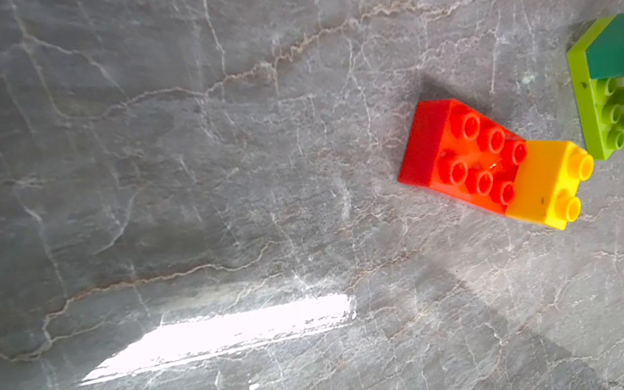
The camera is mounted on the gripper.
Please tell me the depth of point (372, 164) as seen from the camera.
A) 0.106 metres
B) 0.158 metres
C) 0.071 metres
B
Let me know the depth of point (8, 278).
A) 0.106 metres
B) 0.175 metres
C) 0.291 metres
A
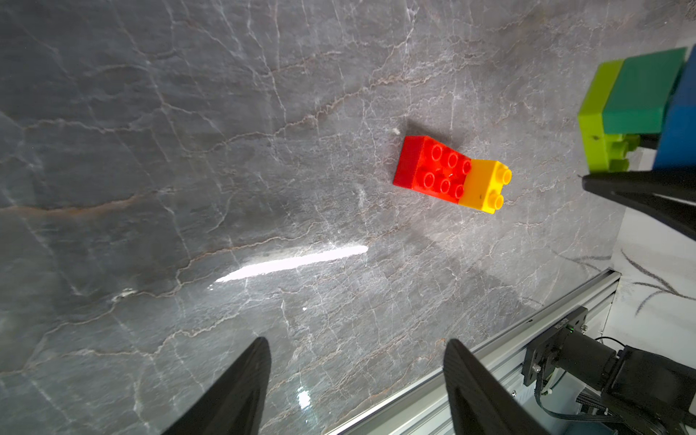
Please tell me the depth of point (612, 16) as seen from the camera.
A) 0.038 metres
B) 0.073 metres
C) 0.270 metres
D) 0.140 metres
C
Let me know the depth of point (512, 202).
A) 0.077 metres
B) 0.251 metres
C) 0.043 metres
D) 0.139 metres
B
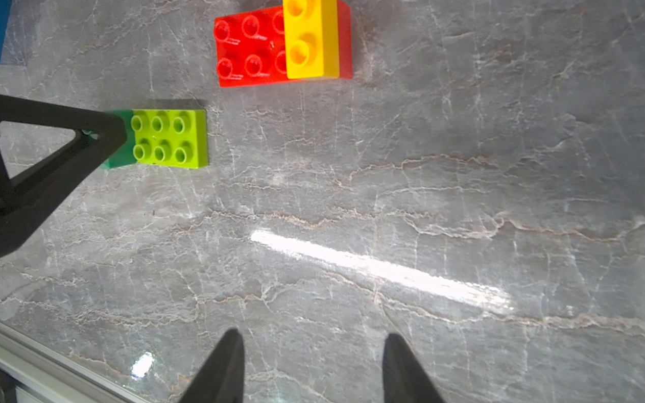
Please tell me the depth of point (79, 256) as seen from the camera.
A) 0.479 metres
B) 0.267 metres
B
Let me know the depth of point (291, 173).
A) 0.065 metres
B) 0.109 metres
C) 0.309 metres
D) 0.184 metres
D
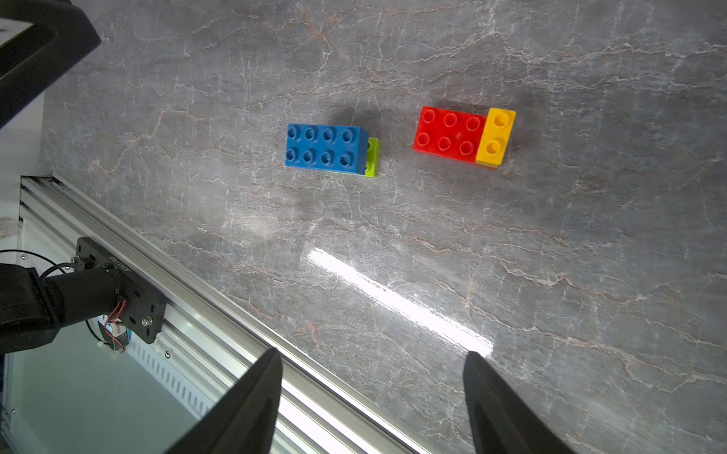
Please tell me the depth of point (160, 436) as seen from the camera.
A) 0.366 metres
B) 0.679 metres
A
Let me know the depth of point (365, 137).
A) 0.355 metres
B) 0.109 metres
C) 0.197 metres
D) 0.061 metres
C
